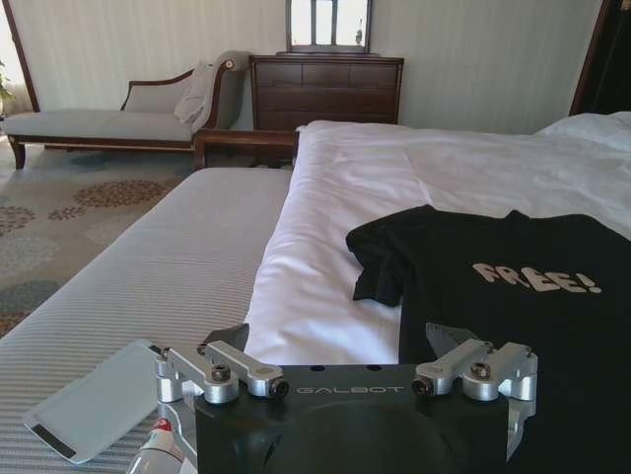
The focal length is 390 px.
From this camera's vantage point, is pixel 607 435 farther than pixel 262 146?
No

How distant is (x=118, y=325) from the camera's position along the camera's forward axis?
0.735 metres

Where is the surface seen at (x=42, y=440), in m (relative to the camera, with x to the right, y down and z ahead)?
(-0.363, 0.262, 0.513)

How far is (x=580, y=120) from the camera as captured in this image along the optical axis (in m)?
1.617

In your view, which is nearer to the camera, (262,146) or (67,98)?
(262,146)

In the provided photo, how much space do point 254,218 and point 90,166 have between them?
271.2 centimetres

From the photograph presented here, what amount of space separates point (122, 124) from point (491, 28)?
119.88 inches

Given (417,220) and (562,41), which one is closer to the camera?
(417,220)

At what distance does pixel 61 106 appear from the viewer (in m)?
3.592

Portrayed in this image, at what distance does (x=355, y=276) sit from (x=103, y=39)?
12.521 feet

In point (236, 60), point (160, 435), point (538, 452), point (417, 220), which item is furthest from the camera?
point (236, 60)

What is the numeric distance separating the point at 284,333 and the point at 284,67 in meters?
2.864

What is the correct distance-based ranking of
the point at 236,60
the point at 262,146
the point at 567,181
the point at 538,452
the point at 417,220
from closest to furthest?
the point at 538,452
the point at 417,220
the point at 567,181
the point at 262,146
the point at 236,60

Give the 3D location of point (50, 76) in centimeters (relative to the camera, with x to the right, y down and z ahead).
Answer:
(-240.3, -150.3, 348.2)

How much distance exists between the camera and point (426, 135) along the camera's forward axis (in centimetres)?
145.2

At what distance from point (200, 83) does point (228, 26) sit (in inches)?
24.70

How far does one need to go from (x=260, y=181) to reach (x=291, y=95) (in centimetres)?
175.5

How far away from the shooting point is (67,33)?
3322 mm

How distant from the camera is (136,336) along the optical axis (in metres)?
0.708

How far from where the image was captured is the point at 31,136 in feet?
9.858

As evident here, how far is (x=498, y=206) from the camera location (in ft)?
2.668

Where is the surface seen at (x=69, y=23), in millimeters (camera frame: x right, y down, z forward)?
(-2110, -1875, 3290)

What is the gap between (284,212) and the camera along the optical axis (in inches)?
32.59
